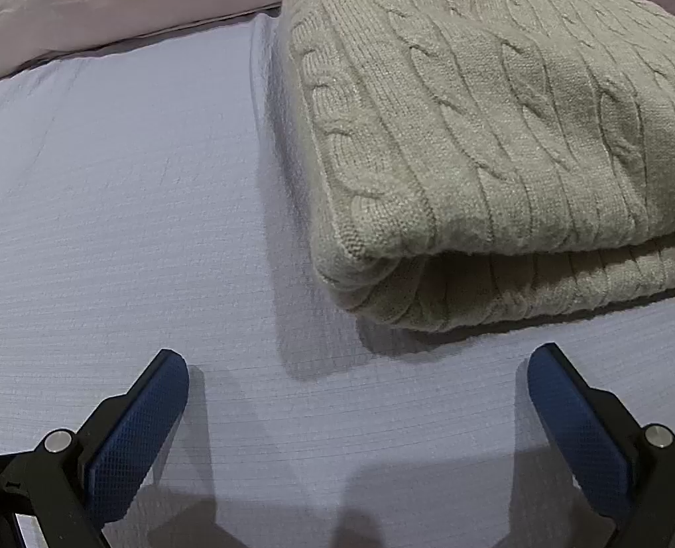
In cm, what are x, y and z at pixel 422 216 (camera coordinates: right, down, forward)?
(1.9, -1.3, 8.8)

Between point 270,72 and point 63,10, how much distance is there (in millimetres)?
181

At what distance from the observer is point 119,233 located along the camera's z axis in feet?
0.502

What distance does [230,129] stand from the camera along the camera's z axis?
180 millimetres

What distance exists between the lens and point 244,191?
16.2 cm

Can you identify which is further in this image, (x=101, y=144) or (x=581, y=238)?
(x=101, y=144)

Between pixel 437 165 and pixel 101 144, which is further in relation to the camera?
pixel 101 144

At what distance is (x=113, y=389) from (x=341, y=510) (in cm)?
8.4

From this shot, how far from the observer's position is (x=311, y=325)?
0.135m

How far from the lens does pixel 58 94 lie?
20.6cm

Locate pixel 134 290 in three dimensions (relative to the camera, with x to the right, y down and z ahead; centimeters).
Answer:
(-7.6, 0.7, 14.1)

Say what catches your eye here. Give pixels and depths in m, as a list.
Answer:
- lavender bed sheet [61,217]: 0.158 m

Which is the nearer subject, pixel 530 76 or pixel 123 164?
pixel 530 76

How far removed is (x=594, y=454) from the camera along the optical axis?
0.244ft

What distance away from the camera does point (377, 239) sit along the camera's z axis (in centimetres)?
8.7

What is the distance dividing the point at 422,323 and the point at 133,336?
9.9 centimetres

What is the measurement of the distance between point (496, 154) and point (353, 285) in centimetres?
5.0

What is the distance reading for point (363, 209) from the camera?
89 mm
